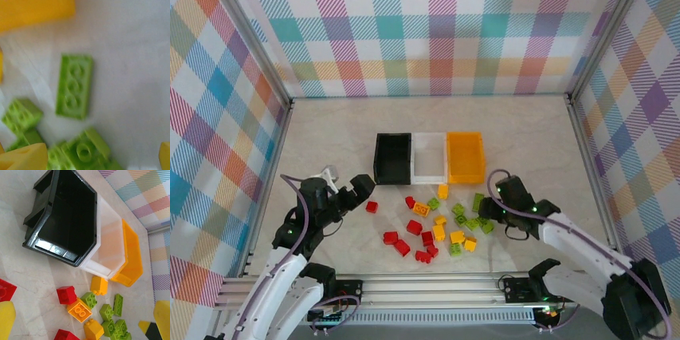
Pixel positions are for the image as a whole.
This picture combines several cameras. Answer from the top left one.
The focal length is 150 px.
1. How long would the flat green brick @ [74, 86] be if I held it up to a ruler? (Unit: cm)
It measures roughly 6.3 cm.
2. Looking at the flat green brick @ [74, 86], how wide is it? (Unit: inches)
That'd be about 1.3 in.
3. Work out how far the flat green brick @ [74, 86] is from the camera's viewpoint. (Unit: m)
It's 0.152 m away.
